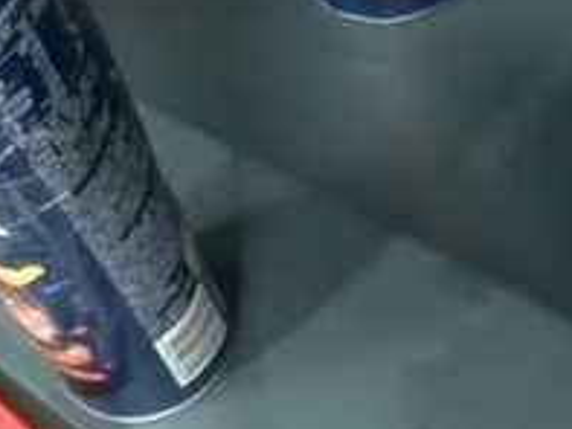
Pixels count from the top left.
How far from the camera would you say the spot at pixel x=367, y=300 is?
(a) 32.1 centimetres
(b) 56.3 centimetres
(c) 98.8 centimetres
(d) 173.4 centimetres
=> a
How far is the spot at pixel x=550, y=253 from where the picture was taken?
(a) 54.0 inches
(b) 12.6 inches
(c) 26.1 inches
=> b
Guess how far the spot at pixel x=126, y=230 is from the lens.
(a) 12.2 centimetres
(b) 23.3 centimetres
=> b
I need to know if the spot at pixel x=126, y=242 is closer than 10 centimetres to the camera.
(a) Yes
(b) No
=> b
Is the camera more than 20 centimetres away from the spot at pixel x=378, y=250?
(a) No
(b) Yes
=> b
